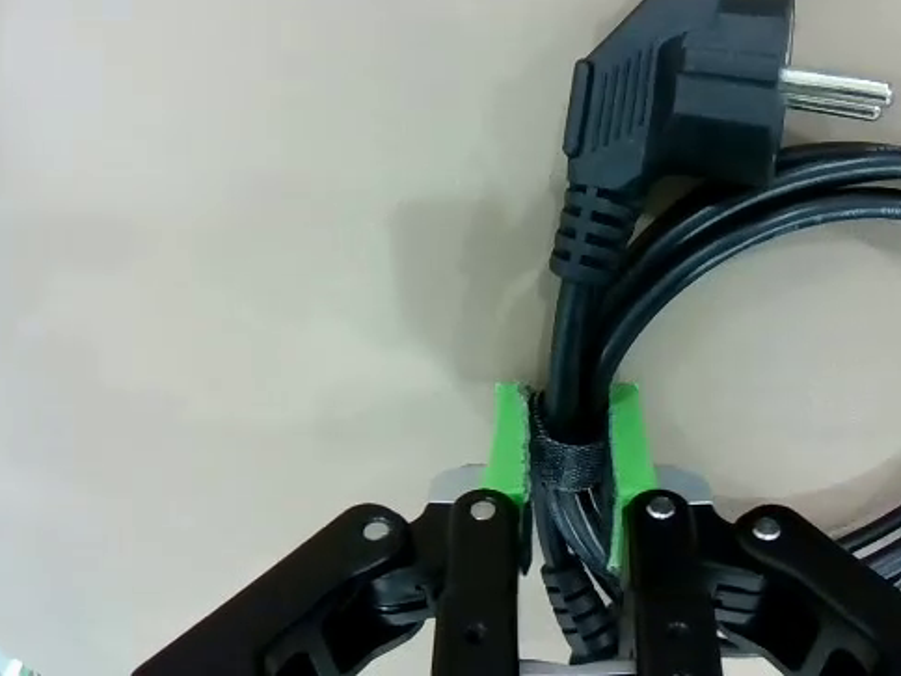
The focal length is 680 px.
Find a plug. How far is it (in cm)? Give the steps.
Location: (687, 90)
Endpoints: (625, 19), (723, 181)
Apparent span = sqrt((723 - 625)^2 + (181 - 19)^2) = 189 px
Physical span ≈ 3.4 cm
Depth = focal length * physical span / apparent span = 680 * 3.4 / 189 = 12.2 cm
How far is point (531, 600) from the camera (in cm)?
19.2
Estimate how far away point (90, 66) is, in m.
0.13
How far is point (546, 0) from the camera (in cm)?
12.7
